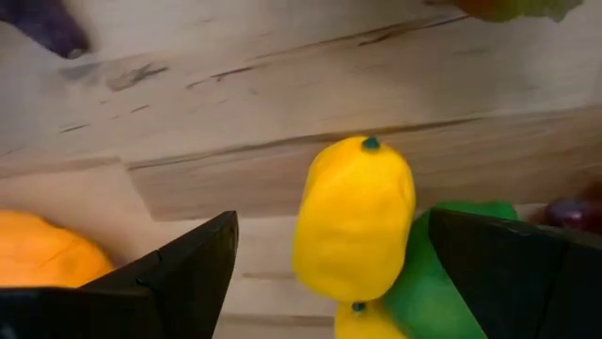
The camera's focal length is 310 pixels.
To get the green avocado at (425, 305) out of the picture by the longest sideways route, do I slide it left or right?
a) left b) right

a) left

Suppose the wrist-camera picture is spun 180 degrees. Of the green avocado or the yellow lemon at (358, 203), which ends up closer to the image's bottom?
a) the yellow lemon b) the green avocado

a) the yellow lemon

